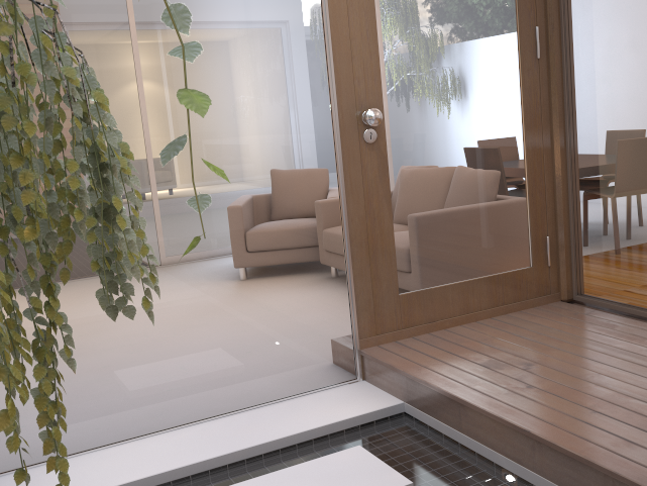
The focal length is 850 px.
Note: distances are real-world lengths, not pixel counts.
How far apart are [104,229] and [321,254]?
2.34 meters

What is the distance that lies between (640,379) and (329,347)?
1.35 metres

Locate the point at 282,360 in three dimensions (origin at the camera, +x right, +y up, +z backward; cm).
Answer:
(-14, -47, -358)

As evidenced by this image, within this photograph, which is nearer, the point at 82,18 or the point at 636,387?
the point at 636,387

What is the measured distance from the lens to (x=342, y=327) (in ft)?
12.0

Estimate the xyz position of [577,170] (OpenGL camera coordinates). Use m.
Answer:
(1.19, 0.35, -3.90)

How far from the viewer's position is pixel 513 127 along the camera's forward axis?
3877mm

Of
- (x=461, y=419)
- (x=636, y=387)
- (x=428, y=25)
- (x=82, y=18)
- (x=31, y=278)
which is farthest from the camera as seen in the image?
(x=428, y=25)

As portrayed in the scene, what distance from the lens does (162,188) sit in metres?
3.34

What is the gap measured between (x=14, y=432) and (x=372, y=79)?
287cm

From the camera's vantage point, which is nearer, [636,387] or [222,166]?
[636,387]

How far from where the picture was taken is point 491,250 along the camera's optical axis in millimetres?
3901

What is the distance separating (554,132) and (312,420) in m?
1.74

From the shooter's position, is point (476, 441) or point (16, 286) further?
point (16, 286)

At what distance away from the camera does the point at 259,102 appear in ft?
11.3

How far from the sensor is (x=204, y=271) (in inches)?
135

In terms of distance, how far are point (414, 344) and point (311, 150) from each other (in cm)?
93

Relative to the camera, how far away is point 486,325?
3794 millimetres

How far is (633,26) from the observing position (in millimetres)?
3414

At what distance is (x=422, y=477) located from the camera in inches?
109

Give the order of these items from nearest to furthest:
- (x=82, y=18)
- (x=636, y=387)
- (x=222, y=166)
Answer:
(x=636, y=387) → (x=82, y=18) → (x=222, y=166)

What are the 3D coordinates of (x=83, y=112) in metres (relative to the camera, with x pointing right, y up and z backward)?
(-0.31, 0.18, -1.27)

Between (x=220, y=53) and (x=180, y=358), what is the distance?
1153mm
